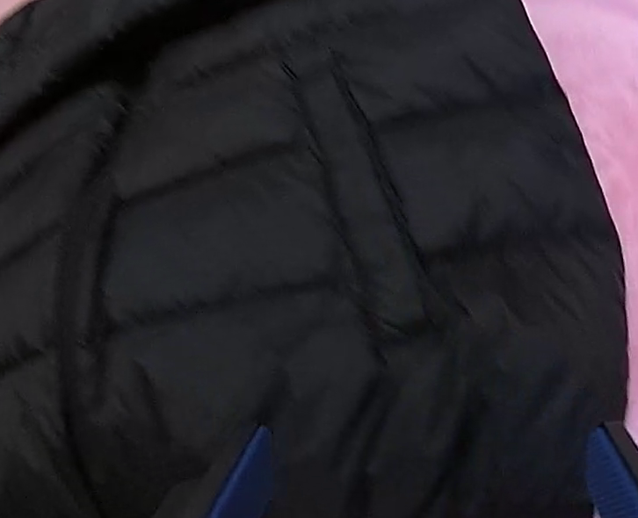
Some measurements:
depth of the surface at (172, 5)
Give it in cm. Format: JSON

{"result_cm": 31}

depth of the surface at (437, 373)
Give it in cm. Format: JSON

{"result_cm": 17}

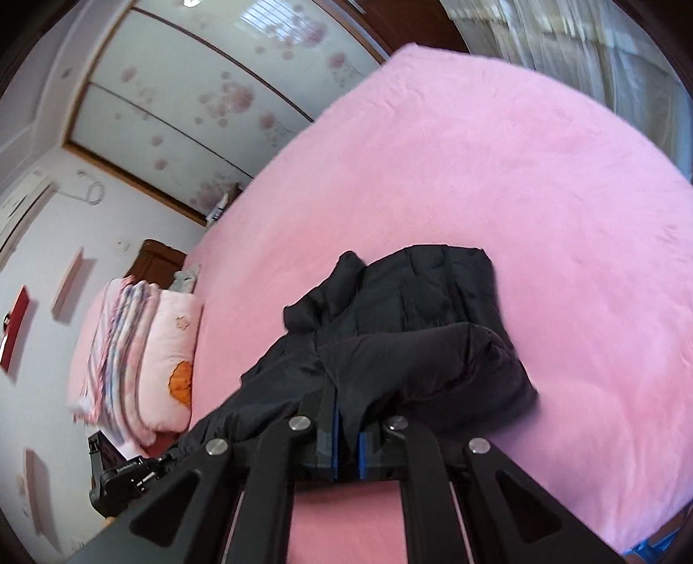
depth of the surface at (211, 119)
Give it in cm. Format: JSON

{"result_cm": 155}

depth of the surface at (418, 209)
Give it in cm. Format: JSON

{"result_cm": 46}

